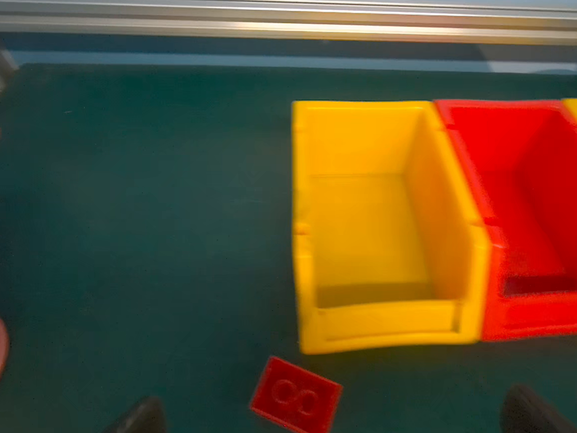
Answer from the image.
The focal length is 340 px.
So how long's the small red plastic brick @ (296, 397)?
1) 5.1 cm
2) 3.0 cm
1)
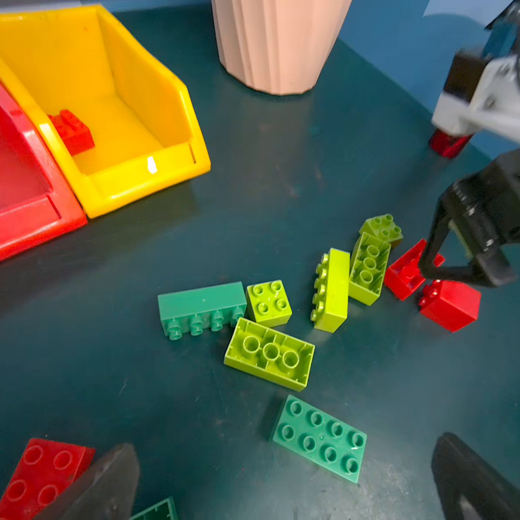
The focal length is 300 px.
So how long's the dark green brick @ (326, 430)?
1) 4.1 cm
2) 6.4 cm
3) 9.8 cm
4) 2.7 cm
2)
